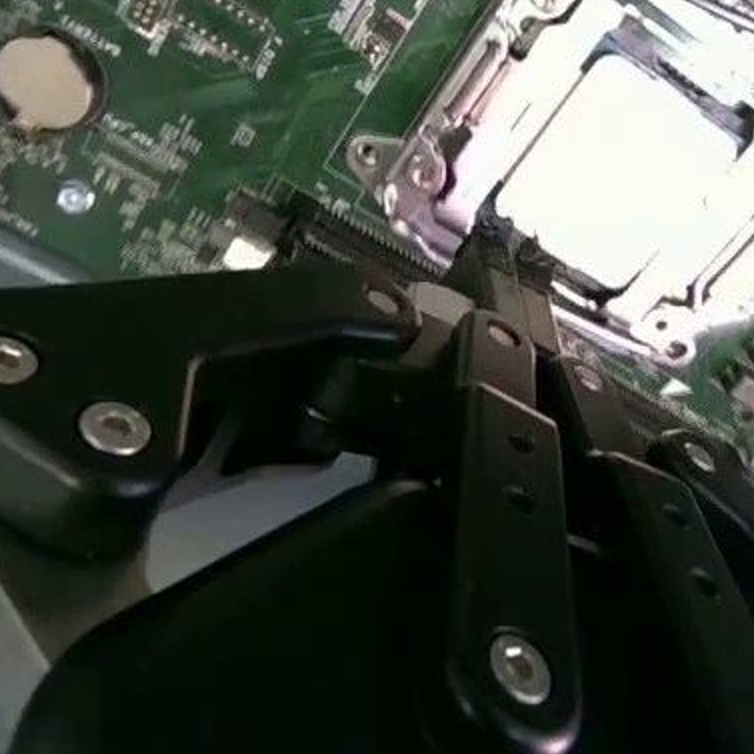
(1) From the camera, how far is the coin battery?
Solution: About 0.166 meters
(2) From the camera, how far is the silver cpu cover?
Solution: About 0.168 meters
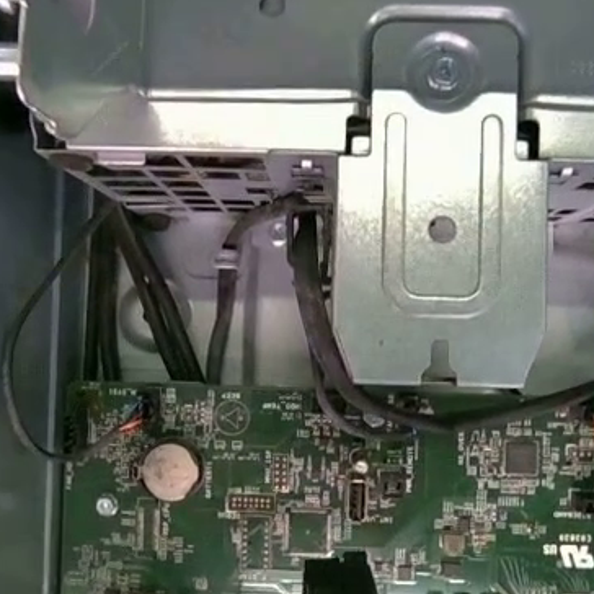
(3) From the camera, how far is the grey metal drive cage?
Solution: About 0.148 meters
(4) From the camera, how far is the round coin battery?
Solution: About 0.225 meters
